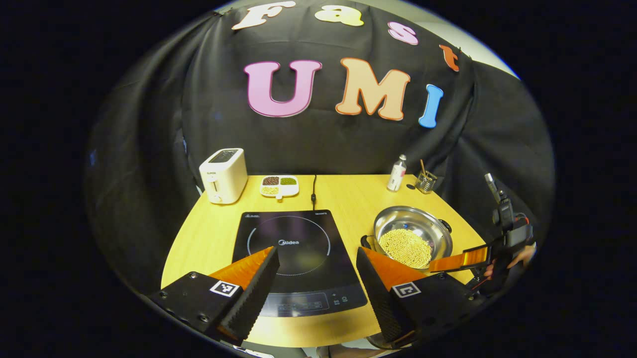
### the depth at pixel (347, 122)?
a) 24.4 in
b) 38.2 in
a) 24.4 in

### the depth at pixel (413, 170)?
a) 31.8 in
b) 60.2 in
a) 31.8 in

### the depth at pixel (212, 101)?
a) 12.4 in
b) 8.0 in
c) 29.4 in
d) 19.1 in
d) 19.1 in

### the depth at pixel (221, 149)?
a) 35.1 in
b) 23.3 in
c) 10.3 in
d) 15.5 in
b) 23.3 in

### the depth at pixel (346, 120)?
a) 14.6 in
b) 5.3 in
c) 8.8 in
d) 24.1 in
d) 24.1 in

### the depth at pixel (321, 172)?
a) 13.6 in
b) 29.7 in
b) 29.7 in

